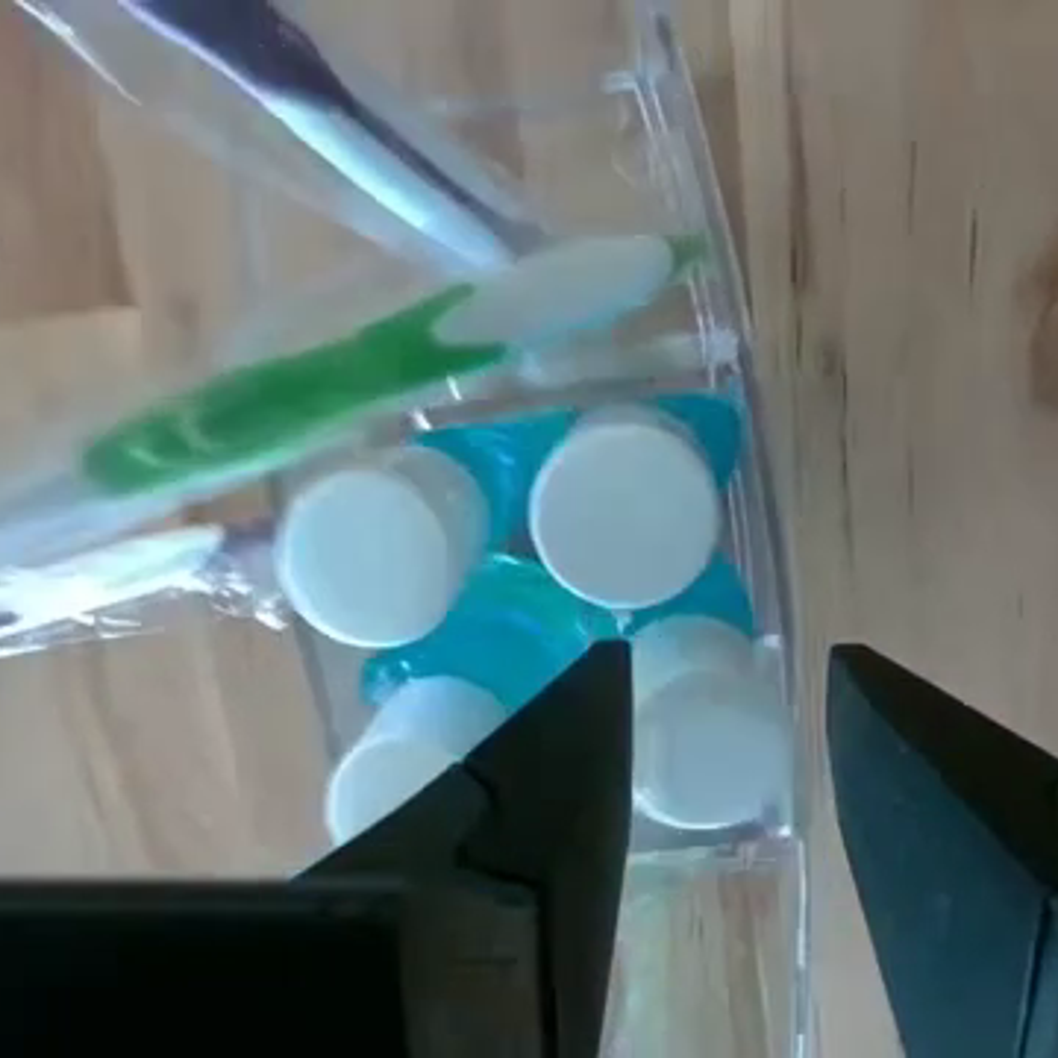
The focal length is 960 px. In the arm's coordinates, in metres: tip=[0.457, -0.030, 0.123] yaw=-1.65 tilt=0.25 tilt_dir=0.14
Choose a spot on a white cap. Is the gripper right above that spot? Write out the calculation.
White cap: at (624, 495)
Going straight down, the gripper lands at: (727, 682)
Offset right in the picture ≈ -0.012 m
Offset up in the picture ≈ 0.024 m
Picture right, in the arm's axes = (cos(yaw), sin(yaw)) = (cos(-1.65), sin(-1.65)) = (-0.079, -0.997)
Picture up, in the arm's axes = (-sin(yaw), cos(yaw)) = (0.997, -0.079)
Move = offset right × picture right + offset up × picture up = -0.012 × (-0.079, -0.997) + 0.024 × (0.997, -0.079) = (0.025, 0.010) m
Goal = tip + move = (0.457, -0.030) + (0.025, 0.010) = (0.482, -0.020) m
Distance to move = √(0.025² + 0.010²) = 0.027 m
Lined up (within 0.02 m)? 0.027 ≥ 0.02, so no
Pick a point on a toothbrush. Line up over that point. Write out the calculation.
Toothbrush: at (330, 104)
Going straight down, the gripper lands at: (727, 682)
Offset right in the picture ≈ -0.078 m
Offset up in the picture ≈ 0.098 m
Picture right, in the arm's axes = (cos(yaw), sin(yaw)) = (cos(-1.65), sin(-1.65)) = (-0.079, -0.997)
Picture up, in the arm's axes = (-sin(yaw), cos(yaw)) = (0.997, -0.079)
Move = offset right × picture right + offset up × picture up = -0.078 × (-0.079, -0.997) + 0.098 × (0.997, -0.079) = (0.104, 0.070) m
Goal = tip + move = (0.457, -0.030) + (0.104, 0.070) = (0.561, 0.040) m
Distance to move = √(0.104² + 0.070²) = 0.125 m
Lined up to begin with (within 0.02 m)? 0.125 ≥ 0.02, so no
